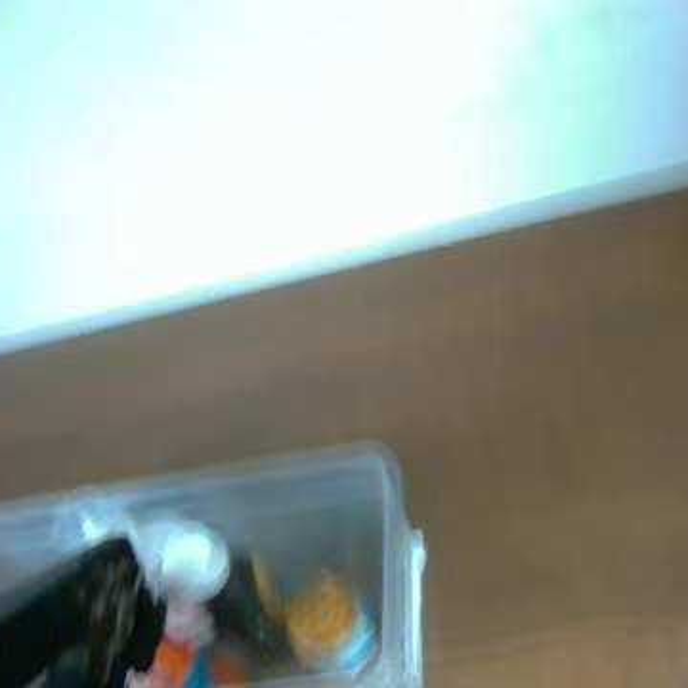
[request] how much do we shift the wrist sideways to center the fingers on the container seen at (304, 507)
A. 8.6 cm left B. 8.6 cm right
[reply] A
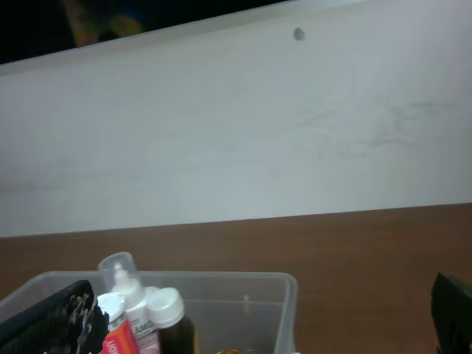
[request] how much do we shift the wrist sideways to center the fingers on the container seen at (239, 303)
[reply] 1.3 cm left.
